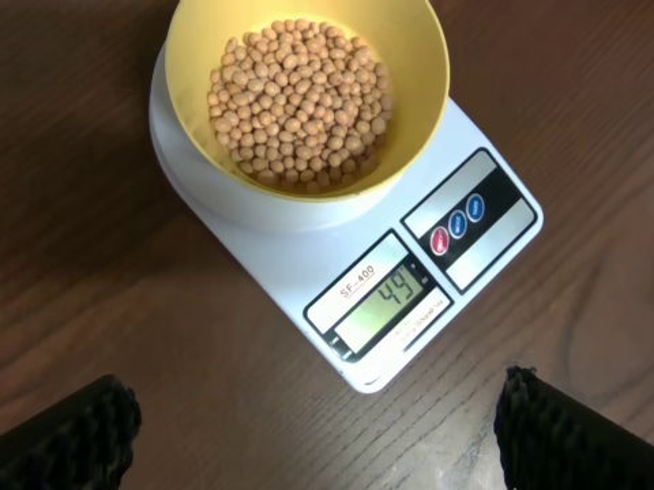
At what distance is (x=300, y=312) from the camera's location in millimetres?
233

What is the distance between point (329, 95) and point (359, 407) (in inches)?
6.74

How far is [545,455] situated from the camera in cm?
8.0

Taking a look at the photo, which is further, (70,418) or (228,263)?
(228,263)

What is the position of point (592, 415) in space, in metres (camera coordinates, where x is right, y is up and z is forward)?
(0.044, -0.029, 0.074)

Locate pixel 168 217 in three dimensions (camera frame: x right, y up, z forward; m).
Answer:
(-0.091, 0.016, 0.253)

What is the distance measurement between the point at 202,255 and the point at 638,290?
0.27 metres

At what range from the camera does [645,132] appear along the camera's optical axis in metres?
0.29

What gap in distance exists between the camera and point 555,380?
10.52 inches

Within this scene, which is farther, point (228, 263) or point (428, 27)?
point (228, 263)

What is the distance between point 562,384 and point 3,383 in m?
0.32

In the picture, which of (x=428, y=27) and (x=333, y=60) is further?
(x=333, y=60)

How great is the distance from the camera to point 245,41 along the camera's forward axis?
22.5 cm

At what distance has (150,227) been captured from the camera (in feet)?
0.82

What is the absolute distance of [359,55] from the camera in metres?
0.23

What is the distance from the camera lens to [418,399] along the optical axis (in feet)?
0.84

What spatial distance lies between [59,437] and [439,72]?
187 millimetres

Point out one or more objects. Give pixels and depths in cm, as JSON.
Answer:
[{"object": "scale", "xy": [480, 237], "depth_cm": 25.4}]
